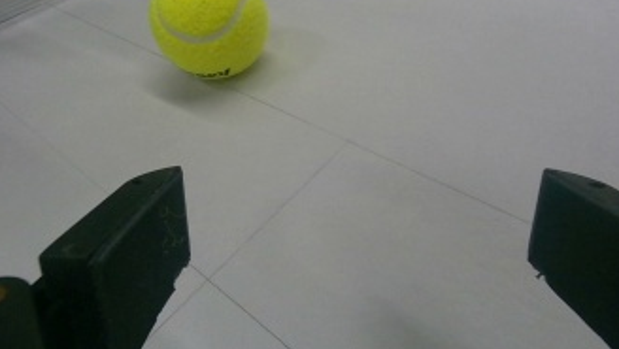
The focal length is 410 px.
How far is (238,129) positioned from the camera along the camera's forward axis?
0.728 ft

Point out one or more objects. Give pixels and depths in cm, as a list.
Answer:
- ball (208,19): 21.0 cm

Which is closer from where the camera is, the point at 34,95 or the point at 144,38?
the point at 34,95

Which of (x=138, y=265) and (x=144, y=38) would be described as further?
(x=144, y=38)

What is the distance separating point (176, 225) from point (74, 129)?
0.628ft

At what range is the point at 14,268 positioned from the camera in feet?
0.590

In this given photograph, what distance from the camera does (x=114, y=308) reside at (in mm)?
66

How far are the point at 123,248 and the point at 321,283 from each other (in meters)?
0.099

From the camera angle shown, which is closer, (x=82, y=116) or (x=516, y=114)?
(x=516, y=114)

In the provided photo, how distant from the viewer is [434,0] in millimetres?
289

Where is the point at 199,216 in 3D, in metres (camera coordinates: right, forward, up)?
(-0.050, 0.186, -0.019)

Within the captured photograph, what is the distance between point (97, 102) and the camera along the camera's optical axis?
25.7 centimetres

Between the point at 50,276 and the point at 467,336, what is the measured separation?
125 millimetres

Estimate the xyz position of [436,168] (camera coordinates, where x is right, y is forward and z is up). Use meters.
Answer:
(0.059, 0.187, 0.003)

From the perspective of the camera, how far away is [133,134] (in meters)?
0.231

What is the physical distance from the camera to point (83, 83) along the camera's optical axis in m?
0.273

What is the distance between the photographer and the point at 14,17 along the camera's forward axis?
1.169ft
